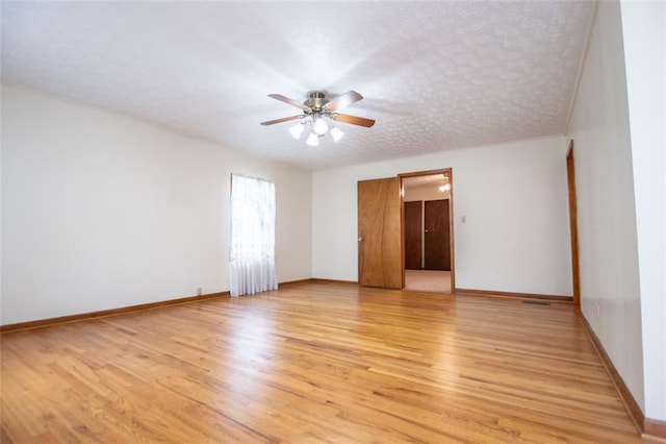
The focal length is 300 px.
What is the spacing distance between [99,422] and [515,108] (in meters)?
4.78

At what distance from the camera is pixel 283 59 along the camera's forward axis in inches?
105

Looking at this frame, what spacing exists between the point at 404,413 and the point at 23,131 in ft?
14.6

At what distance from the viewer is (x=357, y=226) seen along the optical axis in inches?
256

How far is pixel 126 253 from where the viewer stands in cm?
392

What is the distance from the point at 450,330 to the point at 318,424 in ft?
6.59

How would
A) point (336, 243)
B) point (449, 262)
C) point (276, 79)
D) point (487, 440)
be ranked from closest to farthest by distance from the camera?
point (487, 440), point (276, 79), point (336, 243), point (449, 262)

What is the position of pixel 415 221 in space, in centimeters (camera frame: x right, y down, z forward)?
(268, -2, 973)

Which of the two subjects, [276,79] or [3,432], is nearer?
[3,432]

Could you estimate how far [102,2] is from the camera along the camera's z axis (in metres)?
2.04

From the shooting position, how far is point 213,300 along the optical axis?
189 inches

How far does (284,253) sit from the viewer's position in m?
6.38

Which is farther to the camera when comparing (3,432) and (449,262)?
(449,262)

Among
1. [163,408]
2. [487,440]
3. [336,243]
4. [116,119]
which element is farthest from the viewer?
[336,243]

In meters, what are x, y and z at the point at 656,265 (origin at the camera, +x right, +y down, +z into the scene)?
(1.51, 0.20, 1.40)

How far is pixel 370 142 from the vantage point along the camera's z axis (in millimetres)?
4992

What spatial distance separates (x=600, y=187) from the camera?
2189mm

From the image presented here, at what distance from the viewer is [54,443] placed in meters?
1.40

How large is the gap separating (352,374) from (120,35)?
314 centimetres

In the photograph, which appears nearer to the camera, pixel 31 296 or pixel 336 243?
pixel 31 296

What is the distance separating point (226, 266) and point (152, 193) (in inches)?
65.2

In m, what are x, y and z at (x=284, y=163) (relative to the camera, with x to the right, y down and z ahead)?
(-1.03, -1.25, 6.38)

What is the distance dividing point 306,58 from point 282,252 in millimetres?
4307
